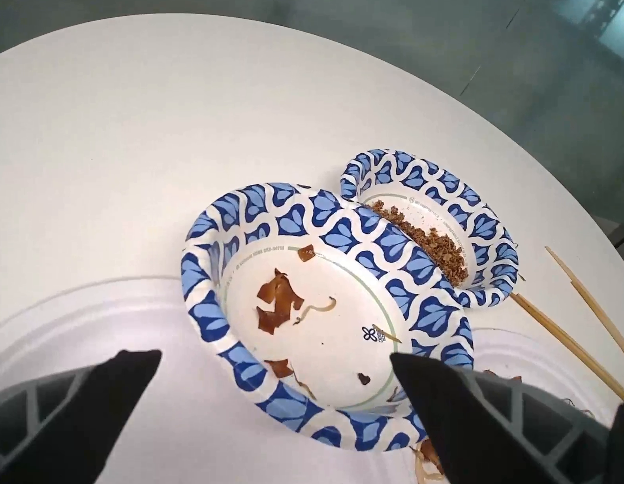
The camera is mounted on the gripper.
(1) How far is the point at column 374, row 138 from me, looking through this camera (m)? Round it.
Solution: 0.48 meters
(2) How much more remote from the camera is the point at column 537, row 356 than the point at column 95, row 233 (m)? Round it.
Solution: 0.06 meters
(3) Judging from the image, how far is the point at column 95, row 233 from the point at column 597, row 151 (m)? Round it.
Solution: 1.43 meters
